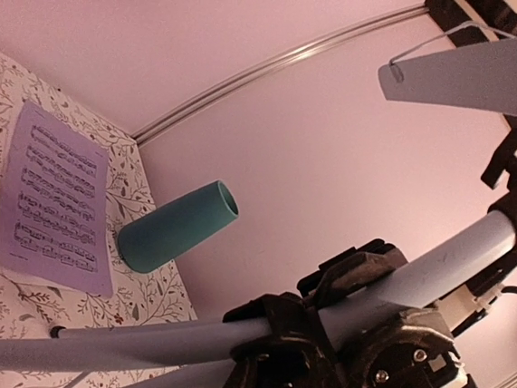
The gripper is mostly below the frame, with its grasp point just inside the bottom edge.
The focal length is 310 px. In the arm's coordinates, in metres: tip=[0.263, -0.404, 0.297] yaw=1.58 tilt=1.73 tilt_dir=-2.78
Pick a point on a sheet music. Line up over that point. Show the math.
Sheet music: pixel (51, 226)
Where the gripper would land: (283, 369)
Offset right in the image ≈ -0.157 m
Offset up in the image ≈ 0.252 m
Image right, in the arm's axes = (cos(yaw), sin(yaw)) = (cos(1.58), sin(1.58)) = (-0.009, 1.000)
Image up, in the arm's axes = (-sin(yaw), cos(yaw)) = (-1.000, -0.009)
Move = offset right × image right + offset up × image up = -0.157 × (-0.009, 1.000) + 0.252 × (-1.000, -0.009) = (-0.251, -0.159) m
New position = tip + move = (0.263, -0.404) + (-0.251, -0.159) = (0.012, -0.563) m
Length of the move = √((-0.251)² + (-0.159)²) = 0.297 m
Lined up to begin with (within 0.02 m)? 0.297 ≥ 0.02, so no
